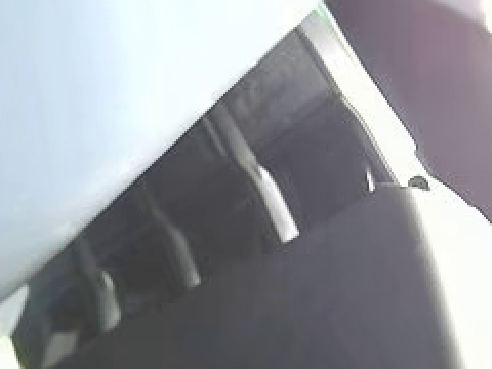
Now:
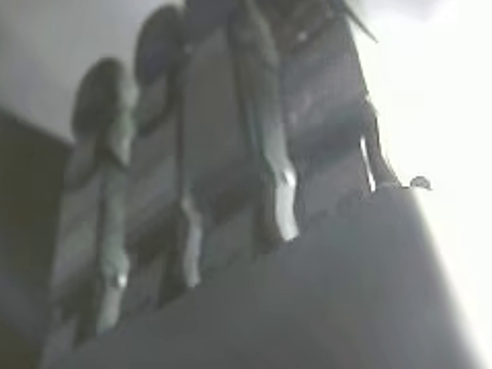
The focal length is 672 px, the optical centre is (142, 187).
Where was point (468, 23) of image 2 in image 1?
out of view
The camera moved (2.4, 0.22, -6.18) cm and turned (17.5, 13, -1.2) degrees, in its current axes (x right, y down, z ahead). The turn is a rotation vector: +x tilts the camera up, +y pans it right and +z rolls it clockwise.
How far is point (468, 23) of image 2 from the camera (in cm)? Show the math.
Match in image 1: out of view, so can't triangulate
Depth by eye ≈ 40.9 cm
